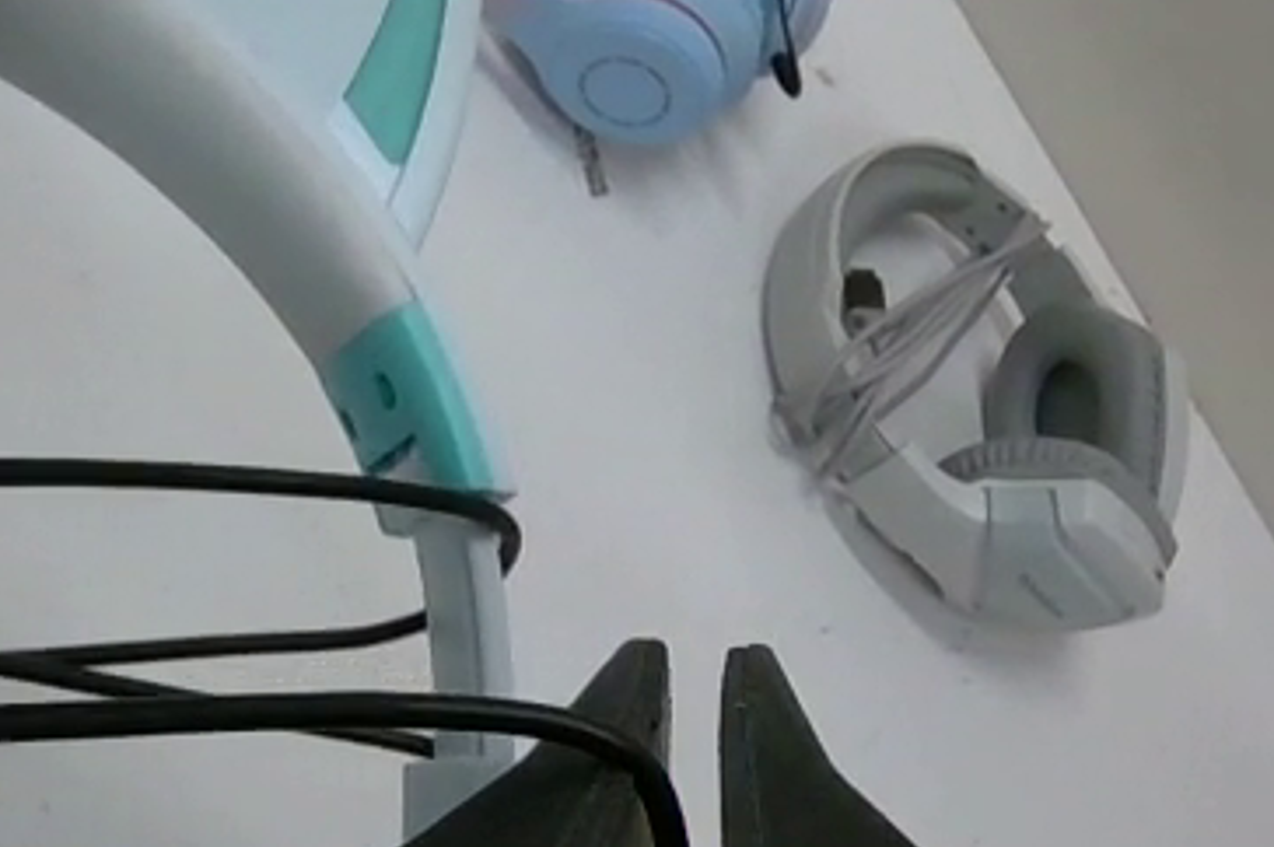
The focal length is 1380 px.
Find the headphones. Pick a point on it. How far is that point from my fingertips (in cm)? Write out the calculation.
Where the fingertips would meet: pixel (694, 674), depth ≈ 14.9 cm
Headphones: pixel (1041, 526), depth ≈ 53.3 cm
Forward = object depth - fingertip depth = 53.3 - 14.9 = 38.4 cm
Right of the fingertips ≈ 11.9 cm
Down from the fingertips ≈ -0.8 cm
Distance = sqrt(forward^2 + right^2 + down^2) = sqrt(38.4^2 + 11.9^2 + (-0.8)^2) = 40.2 cm
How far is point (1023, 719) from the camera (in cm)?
62.1
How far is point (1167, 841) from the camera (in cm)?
67.4
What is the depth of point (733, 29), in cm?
49.1
